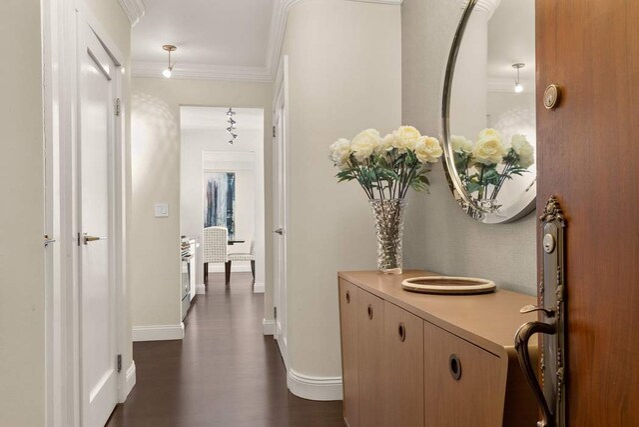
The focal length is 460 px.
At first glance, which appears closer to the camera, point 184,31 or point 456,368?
point 456,368

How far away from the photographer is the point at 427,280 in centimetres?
173

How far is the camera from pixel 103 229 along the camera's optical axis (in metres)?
2.43

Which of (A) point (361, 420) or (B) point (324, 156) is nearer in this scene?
(A) point (361, 420)

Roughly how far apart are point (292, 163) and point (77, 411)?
1635 millimetres

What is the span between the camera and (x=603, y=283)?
0.49m

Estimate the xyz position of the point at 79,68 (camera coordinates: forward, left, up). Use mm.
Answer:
(2000, 1046, 630)

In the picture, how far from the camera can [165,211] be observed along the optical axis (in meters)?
4.18

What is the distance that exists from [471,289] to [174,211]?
3319 mm

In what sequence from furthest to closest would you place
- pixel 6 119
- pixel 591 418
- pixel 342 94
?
1. pixel 342 94
2. pixel 6 119
3. pixel 591 418

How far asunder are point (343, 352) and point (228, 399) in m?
0.96

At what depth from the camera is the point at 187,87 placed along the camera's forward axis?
4.24 meters

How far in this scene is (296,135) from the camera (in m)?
2.72

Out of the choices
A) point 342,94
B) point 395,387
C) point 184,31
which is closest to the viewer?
point 395,387

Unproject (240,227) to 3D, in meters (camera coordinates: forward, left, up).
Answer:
(9.52, 1.64, -0.29)

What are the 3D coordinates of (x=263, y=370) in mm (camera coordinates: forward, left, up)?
(3223, 396, -1100)

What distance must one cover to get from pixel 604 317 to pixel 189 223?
7941 millimetres

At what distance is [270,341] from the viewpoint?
401 cm

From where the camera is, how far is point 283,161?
344 cm

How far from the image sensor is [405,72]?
2.62 metres

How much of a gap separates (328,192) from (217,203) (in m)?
7.07

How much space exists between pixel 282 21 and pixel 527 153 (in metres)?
2.09
